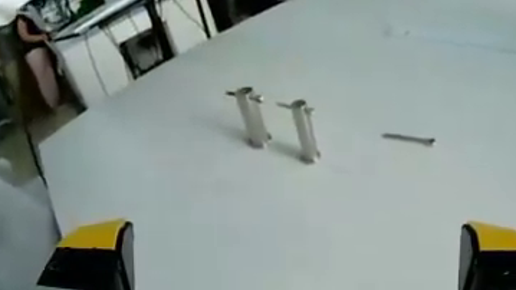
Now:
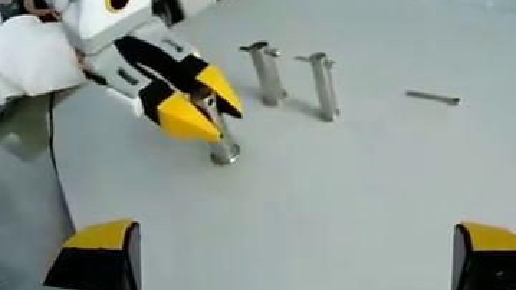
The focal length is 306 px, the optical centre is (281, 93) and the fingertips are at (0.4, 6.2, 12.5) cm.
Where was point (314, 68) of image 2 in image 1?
[294, 115]
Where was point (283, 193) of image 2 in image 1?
[267, 230]
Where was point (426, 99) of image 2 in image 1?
[402, 141]
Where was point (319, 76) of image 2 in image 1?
[300, 123]
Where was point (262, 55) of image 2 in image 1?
[247, 100]
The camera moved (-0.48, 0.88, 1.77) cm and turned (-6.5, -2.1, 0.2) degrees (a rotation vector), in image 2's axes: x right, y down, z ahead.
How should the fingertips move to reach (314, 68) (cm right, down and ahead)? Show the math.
Same point in image 1: (294, 115)
Lens distortion: too large to triangulate
Depth by eye ≈ 24.3 cm
Right of the camera = (x - centre x) · depth / focal length = (314 - 281) · 24.3 / 306 = 2.6 cm
Down from the camera = (y - centre y) · depth / focal length = (68 - 93) · 24.3 / 306 = -2.0 cm
From the fingertips = (right, down, depth) - fingertips = (2.6, -2.0, 24.3) - (0.4, 6.2, 12.5) = (2.2, -8.2, 11.8) cm
If I closed now, would that point be between the fingertips? no
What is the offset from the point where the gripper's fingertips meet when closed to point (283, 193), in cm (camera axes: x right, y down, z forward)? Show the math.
Same point in image 1: (267, 230)
Lens distortion: small
With the camera's turn undone = (267, 230) rotated by (6.5, 2.1, -0.2) degrees = (279, 190)
Parallax in x = 279 - 283 = -4 px, too small to triangulate
Depth by eye ≈ 21.8 cm
Right of the camera ≈ 0.2 cm
Down from the camera ≈ 7.4 cm
From the fingertips = (right, down, depth) - fingertips = (0.2, 7.4, 21.8) - (0.4, 6.2, 12.5) = (-0.2, 1.2, 9.3) cm
If I closed now, would that point be between the fingertips? no
